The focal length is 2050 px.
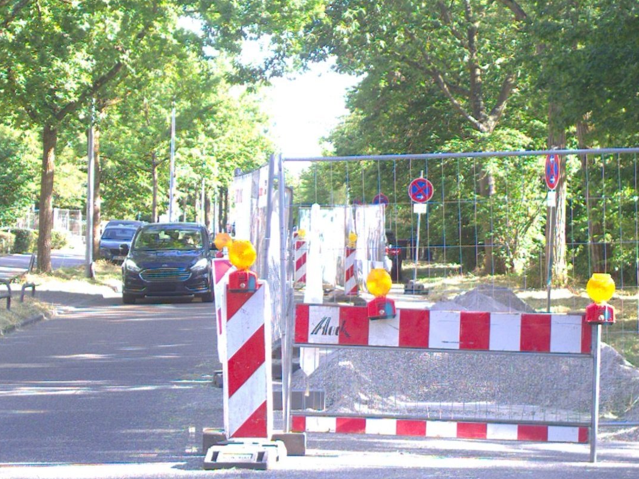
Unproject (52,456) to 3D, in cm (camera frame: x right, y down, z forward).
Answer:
(-183, 148, 1403)

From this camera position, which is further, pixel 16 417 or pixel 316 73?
pixel 316 73

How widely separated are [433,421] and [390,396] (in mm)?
1495

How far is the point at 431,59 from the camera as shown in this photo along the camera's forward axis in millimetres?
55648

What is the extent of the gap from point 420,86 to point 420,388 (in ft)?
159

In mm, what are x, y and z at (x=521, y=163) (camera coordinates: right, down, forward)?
(5823, -2172, 59176)

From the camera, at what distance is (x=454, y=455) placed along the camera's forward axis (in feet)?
45.7

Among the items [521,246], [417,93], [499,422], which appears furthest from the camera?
[417,93]

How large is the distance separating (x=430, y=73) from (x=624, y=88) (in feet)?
107

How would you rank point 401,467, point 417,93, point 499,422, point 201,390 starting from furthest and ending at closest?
point 417,93 > point 201,390 > point 499,422 > point 401,467

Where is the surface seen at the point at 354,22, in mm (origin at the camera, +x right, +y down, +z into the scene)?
(931, -5647, 53839)

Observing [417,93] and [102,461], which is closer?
[102,461]

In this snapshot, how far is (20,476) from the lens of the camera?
12.9 meters

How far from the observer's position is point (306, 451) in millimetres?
13613

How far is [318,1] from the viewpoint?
157 ft

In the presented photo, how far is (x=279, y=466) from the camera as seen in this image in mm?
12865

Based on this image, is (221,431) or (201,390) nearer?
(221,431)

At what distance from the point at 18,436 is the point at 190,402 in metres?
2.89

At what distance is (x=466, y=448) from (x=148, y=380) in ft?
23.0

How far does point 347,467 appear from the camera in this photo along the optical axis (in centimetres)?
1325

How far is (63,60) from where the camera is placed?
1586 inches

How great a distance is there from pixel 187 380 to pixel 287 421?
4565 mm

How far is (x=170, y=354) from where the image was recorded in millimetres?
24720
